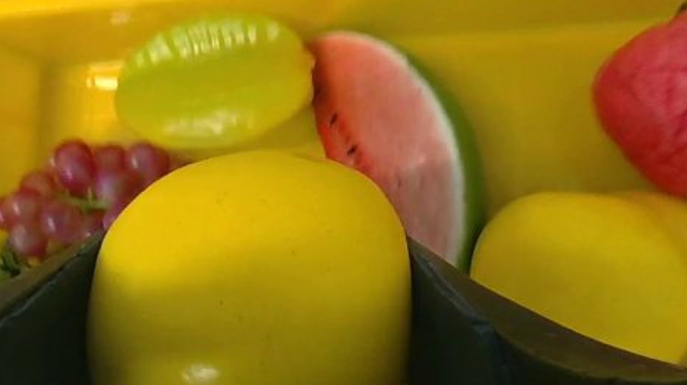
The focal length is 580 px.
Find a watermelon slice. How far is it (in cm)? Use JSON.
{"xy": [399, 158], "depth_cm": 23.4}
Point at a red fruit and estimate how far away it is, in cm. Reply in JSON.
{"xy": [670, 114], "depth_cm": 18.8}
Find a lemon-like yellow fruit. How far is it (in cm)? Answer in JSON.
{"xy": [589, 270], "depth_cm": 18.3}
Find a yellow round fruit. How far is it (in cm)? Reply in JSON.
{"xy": [248, 341], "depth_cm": 10.3}
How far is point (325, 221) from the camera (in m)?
0.114
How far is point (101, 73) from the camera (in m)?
0.314
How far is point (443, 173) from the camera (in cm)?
22.2
